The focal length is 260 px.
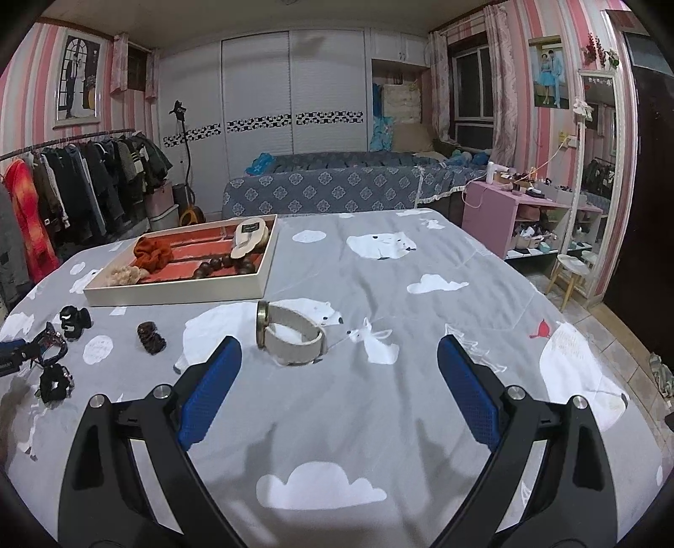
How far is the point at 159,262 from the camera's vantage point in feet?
1.246

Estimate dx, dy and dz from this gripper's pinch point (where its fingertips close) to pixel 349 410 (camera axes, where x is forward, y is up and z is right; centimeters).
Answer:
(3.9, -6.7, 0.9)

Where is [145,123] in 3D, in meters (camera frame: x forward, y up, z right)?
(2.382, 1.944, -2.563)

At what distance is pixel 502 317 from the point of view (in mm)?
238

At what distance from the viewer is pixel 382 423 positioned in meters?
0.156

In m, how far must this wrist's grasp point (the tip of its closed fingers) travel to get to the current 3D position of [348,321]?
0.132

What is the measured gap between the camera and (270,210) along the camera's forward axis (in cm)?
153.4

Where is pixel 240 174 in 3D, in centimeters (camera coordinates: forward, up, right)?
(322.1, 128.1, -131.1)

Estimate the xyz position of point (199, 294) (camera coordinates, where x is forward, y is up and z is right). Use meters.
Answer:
(0.296, -0.033, -0.174)

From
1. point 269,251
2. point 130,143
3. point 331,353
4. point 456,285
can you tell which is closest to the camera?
point 331,353

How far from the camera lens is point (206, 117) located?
275.8 cm

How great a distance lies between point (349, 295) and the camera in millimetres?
299

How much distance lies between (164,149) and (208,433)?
3.966 metres

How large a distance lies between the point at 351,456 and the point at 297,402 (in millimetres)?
61

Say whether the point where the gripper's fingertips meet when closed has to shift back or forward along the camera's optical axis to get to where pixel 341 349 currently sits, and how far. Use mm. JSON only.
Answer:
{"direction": "forward", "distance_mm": 97}

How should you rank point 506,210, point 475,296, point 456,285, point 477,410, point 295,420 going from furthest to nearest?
1. point 506,210
2. point 456,285
3. point 475,296
4. point 295,420
5. point 477,410

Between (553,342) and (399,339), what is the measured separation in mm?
168

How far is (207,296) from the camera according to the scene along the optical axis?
0.978 feet

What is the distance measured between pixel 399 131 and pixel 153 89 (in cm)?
353.7

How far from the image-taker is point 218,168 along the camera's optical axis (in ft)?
10.241

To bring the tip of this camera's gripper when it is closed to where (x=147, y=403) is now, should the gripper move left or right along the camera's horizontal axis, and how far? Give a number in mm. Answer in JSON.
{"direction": "left", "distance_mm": 58}

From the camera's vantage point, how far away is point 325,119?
306.0cm

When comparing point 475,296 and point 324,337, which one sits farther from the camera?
point 475,296

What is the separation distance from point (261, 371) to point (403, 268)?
0.228 meters

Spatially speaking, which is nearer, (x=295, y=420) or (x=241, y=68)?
(x=295, y=420)

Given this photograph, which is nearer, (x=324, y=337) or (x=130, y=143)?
(x=324, y=337)
